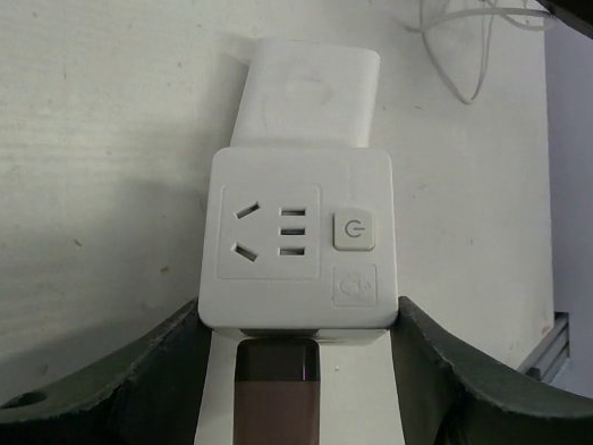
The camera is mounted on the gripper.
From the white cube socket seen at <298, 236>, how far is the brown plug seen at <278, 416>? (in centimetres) Around 5.2 cm, point to point.
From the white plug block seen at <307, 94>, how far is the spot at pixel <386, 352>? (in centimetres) Around 18.2 cm, point to point.
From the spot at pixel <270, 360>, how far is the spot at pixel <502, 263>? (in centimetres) Around 40.0 cm, point to point.
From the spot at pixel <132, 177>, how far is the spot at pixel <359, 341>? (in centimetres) Around 9.9 cm, point to point.
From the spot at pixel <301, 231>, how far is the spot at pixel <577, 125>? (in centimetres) Around 66.4 cm, point to point.
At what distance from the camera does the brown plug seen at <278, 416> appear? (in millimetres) 126 mm.
